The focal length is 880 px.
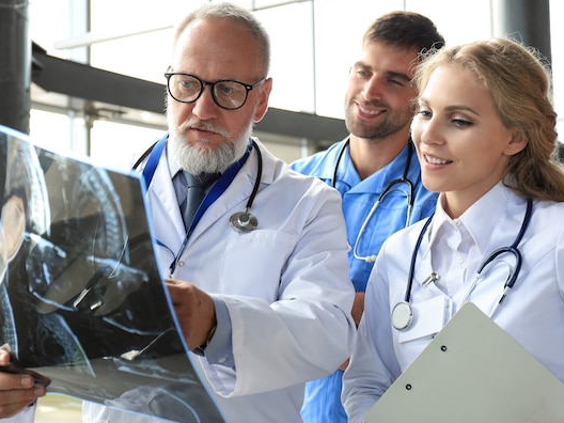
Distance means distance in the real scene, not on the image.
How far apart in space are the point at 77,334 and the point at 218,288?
45cm

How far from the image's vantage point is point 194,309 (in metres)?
1.16

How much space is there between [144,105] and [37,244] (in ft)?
20.5

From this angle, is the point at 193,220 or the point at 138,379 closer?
the point at 138,379

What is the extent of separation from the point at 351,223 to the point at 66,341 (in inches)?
47.2

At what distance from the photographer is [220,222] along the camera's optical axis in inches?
62.1

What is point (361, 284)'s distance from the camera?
208cm

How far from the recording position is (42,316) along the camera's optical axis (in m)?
1.15

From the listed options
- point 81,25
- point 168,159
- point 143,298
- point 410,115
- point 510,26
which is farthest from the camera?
point 81,25

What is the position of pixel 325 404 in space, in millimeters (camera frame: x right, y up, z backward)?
(102, -454, -2061)

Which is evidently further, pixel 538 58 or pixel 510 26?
pixel 510 26

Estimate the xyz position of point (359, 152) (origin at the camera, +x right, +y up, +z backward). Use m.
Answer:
(0.21, 0.16, -2.36)

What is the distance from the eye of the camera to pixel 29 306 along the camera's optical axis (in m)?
1.17

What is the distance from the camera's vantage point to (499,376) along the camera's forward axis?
1385mm

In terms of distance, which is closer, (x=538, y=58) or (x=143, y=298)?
(x=143, y=298)

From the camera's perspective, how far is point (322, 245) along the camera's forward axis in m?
1.54

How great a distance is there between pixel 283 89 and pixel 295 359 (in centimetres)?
759

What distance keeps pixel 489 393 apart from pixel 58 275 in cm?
71

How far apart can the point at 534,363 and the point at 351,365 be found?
39 centimetres

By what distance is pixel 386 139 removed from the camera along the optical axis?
2320 mm

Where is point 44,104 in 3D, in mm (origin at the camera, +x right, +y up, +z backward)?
(-1947, 879, -7179)

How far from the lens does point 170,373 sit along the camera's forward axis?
1.04 meters

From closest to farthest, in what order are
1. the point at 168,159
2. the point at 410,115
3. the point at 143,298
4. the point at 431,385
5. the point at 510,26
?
the point at 143,298 → the point at 431,385 → the point at 168,159 → the point at 410,115 → the point at 510,26
